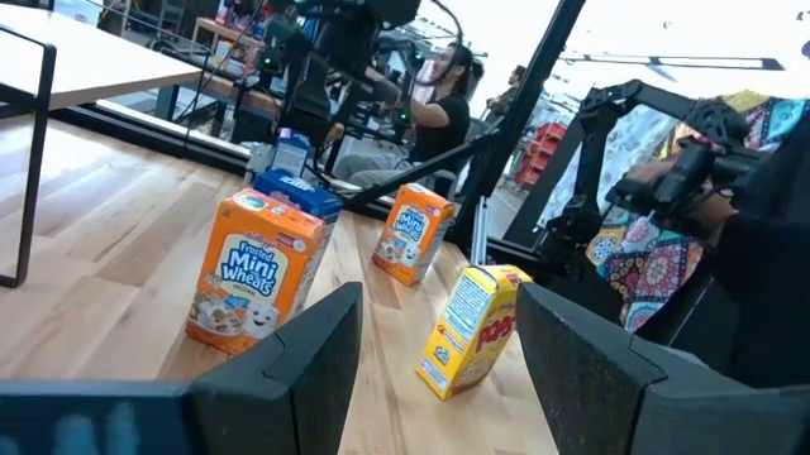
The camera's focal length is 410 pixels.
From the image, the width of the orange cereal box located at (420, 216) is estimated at 7.8 centimeters.
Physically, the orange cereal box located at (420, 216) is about 13.1 centimeters in length.
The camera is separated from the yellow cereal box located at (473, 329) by 35.8 centimeters.
